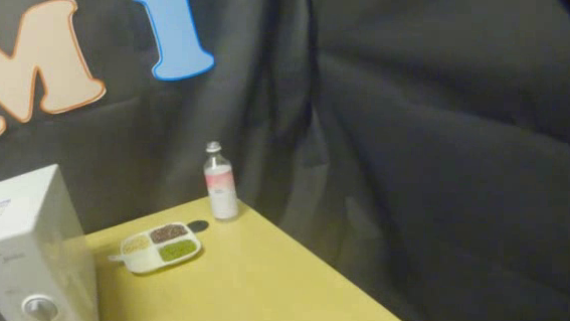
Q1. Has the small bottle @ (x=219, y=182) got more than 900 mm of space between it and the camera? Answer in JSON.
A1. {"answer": false}

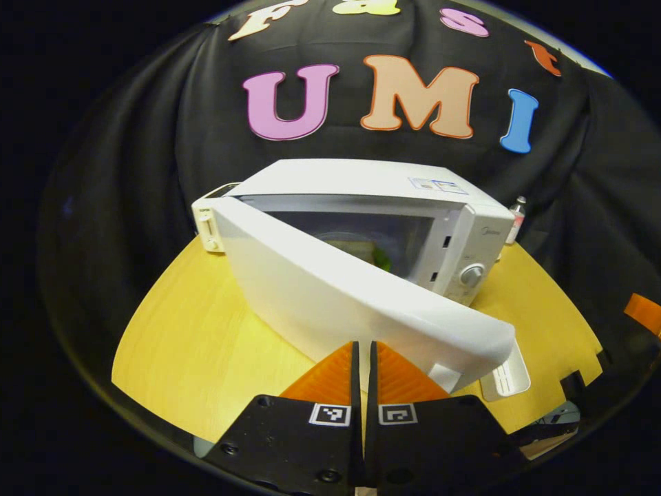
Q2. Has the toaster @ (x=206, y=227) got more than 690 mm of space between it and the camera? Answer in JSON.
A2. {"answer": false}

